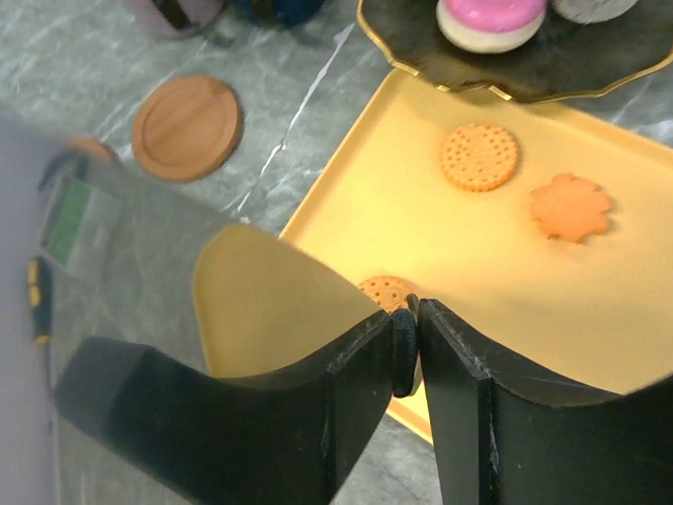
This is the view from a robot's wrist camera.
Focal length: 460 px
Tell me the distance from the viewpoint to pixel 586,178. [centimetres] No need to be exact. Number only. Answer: 28
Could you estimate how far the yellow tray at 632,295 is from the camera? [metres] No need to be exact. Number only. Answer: 0.26
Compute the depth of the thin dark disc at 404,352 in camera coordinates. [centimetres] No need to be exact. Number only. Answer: 12
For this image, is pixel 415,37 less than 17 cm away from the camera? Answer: Nope
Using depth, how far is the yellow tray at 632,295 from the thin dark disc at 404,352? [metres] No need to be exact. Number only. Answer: 0.20
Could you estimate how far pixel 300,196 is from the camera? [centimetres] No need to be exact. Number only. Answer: 32
